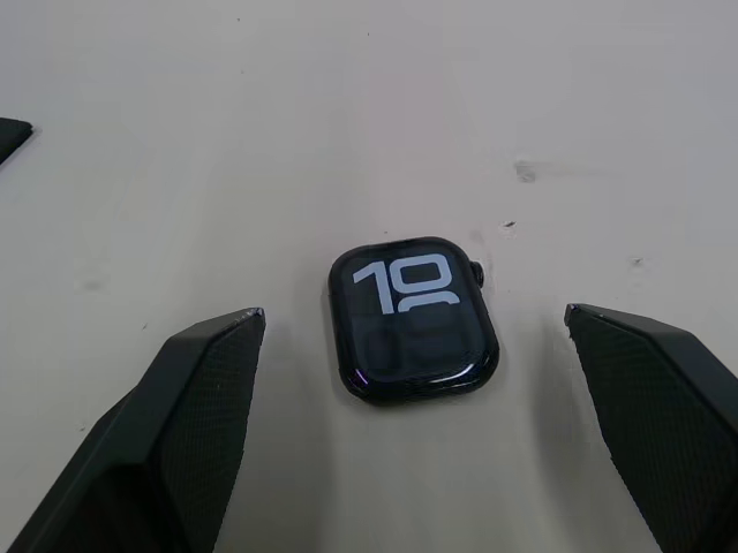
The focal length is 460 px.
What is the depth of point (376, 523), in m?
0.09
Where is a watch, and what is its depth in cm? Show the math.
Pixel: (413, 316)
Edge pixels: (333, 331), (486, 309)
Apparent span = √((486 − 333)² + (331 − 309)²) = 155 px
Real span ≈ 3.6 cm
Depth = focal length × real span / apparent span = 460 × 3.6 / 155 = 10.7 cm
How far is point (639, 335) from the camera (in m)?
0.07
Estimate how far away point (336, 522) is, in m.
0.09
